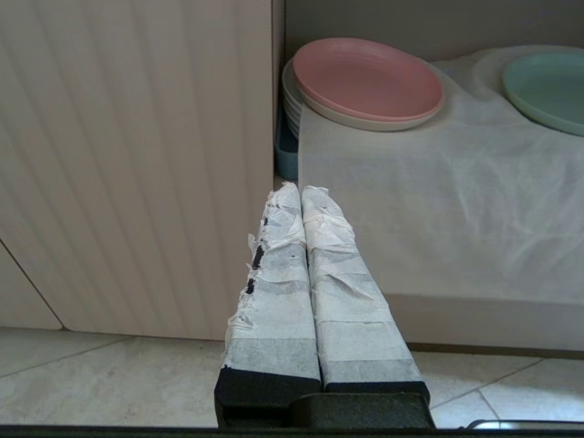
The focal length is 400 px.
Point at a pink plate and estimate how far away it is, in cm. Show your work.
Pixel: (362, 78)
Opposite edges: (293, 63), (442, 96)
Apparent span = sqrt((442 - 293)^2 + (96 - 63)^2) = 153 px
Actual span ≈ 19.4 cm
Distance = focal length * actual span / apparent span = 400 * 19.4 / 153 = 50.7 cm
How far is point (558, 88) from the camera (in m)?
0.543
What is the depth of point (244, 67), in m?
0.361
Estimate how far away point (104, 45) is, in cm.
35.4
